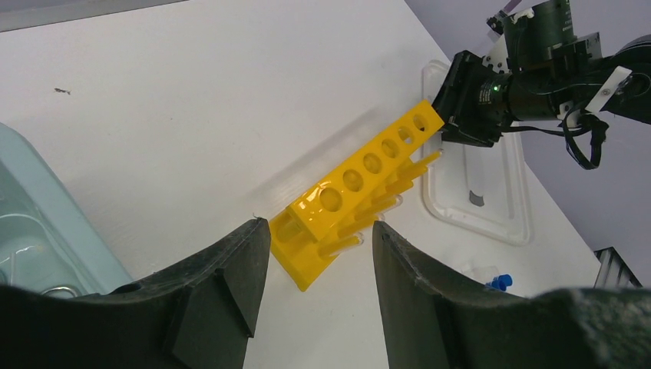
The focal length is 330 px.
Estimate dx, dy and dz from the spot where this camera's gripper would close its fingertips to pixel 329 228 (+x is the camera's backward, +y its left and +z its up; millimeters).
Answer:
(-129, -5, -17)

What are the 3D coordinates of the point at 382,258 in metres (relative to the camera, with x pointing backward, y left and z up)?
(-0.113, -0.018, -0.024)

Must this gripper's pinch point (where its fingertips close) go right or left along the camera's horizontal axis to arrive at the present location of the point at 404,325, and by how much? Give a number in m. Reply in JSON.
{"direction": "right", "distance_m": 0.023}

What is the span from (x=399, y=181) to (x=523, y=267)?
0.882 feet

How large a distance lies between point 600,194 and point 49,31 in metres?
0.853

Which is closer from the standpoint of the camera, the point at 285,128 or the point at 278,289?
the point at 278,289

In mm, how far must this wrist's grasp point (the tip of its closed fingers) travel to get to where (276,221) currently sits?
201

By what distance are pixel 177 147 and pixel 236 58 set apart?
14.3 centimetres

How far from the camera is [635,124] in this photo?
54.7 cm

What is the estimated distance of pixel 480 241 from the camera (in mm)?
490

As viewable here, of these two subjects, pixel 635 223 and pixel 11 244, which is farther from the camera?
pixel 635 223

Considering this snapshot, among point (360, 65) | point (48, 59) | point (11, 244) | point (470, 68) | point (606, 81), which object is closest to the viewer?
point (11, 244)

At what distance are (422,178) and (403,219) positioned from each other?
0.264 feet

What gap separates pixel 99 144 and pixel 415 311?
0.334m

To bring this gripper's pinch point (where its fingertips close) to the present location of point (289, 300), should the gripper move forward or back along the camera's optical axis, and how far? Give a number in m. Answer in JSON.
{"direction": "forward", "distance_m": 0.184}

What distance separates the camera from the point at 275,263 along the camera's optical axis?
34.0 centimetres

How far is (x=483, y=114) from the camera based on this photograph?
409mm

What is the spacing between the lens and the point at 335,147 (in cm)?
42.7

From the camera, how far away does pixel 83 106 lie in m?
0.308

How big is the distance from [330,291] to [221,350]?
0.913 ft

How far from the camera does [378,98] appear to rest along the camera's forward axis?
0.497 m

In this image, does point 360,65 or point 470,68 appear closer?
point 470,68

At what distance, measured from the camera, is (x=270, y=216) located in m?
0.355

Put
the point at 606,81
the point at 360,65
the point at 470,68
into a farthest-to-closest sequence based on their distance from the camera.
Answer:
the point at 360,65, the point at 470,68, the point at 606,81

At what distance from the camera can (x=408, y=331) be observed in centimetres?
7.6

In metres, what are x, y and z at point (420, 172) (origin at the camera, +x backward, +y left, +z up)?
(-0.378, -0.102, 0.018)

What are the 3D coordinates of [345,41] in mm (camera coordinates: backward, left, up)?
(-508, -24, 224)
